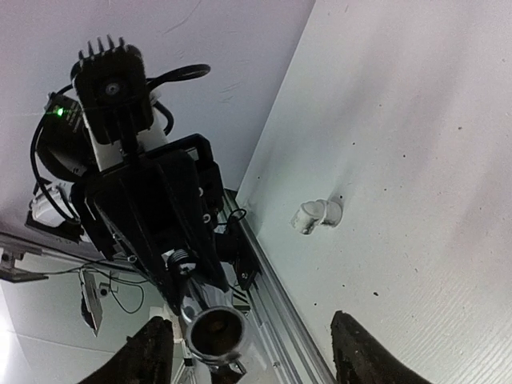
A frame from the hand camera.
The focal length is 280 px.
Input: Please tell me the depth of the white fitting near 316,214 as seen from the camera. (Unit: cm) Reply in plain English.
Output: The estimated depth of the white fitting near 316,214 from the camera is 35.8 cm.
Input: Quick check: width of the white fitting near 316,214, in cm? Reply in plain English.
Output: The breadth of the white fitting near 316,214 is about 3.6 cm.
